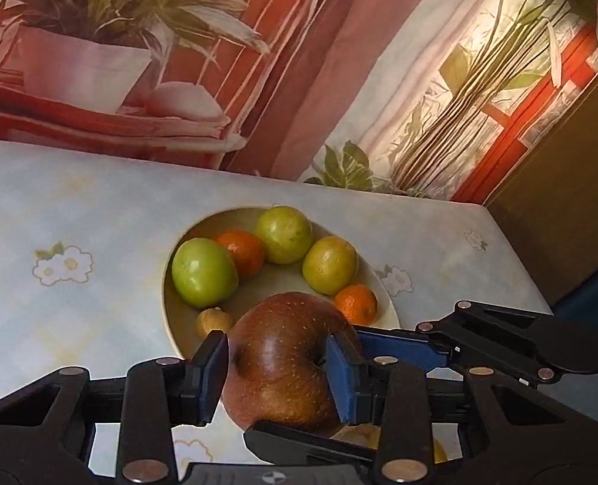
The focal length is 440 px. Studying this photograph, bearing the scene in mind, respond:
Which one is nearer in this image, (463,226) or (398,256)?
(398,256)

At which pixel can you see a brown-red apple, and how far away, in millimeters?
[284, 363], 152 millimeters

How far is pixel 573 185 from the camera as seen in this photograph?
696 mm

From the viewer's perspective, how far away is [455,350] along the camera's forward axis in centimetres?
18.2

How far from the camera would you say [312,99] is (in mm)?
516

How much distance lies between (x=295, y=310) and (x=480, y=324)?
0.305 ft

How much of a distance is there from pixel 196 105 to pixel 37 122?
0.183 m

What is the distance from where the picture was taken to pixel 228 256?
0.298 metres

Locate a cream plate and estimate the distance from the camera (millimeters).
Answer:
(169, 305), 276 millimeters

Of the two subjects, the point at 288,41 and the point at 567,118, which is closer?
the point at 288,41

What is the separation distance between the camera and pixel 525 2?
450 millimetres

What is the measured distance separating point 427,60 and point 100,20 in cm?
38.7

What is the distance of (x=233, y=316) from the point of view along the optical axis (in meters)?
0.316

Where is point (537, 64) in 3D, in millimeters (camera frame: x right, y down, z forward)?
(356, -260, 540)

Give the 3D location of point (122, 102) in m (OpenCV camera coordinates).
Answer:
(-0.187, -0.150, 0.424)

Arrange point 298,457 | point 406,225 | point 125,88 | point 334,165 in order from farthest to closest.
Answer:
1. point 334,165
2. point 406,225
3. point 125,88
4. point 298,457

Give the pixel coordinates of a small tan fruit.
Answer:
[213, 322]

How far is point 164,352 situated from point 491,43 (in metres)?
0.532

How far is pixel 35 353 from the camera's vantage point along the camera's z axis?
0.232 m

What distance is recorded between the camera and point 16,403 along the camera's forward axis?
0.236ft
